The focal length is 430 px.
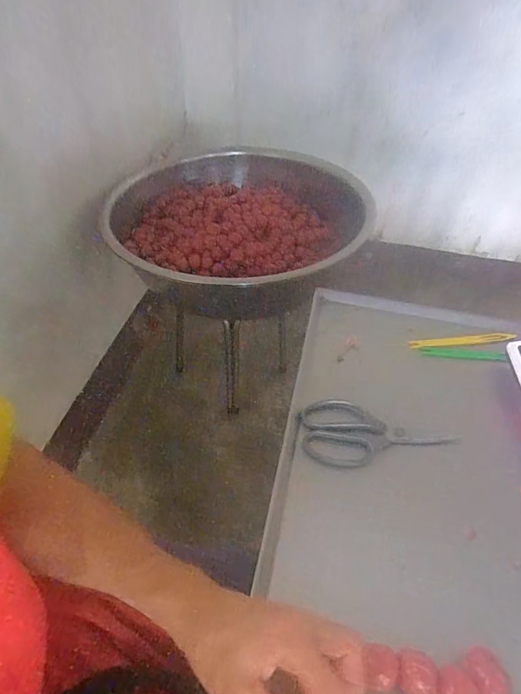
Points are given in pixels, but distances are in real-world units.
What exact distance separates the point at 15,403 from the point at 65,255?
1.344 feet

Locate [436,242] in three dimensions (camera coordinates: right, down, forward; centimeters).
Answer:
(80.0, -47.4, 193.9)

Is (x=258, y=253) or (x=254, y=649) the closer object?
(x=254, y=649)

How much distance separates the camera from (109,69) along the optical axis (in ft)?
4.115

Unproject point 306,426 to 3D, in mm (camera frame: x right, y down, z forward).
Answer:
(60, 104, 559)

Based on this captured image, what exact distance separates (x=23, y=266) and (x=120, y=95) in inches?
23.89

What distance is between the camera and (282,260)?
1101mm

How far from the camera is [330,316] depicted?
680 millimetres

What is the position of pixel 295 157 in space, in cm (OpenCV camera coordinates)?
(11.4, -60.9, 137.3)

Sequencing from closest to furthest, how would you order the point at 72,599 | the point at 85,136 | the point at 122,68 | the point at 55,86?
1. the point at 72,599
2. the point at 55,86
3. the point at 85,136
4. the point at 122,68

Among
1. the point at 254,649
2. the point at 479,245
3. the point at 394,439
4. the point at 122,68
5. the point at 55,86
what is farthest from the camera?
the point at 479,245

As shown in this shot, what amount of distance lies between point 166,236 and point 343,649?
1.035 metres

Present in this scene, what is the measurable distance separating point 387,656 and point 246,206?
1025 mm

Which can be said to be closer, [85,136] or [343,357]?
[343,357]

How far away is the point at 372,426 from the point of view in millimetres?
556

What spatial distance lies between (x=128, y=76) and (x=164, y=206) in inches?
17.65

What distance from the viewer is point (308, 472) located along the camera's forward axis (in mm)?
540

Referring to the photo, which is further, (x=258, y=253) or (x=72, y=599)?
(x=258, y=253)

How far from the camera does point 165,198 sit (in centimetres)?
121.7

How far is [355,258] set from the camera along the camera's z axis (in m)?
2.040

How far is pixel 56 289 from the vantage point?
1.155 m

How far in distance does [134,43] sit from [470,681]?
4.959 ft

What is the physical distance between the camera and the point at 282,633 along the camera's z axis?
0.312 meters
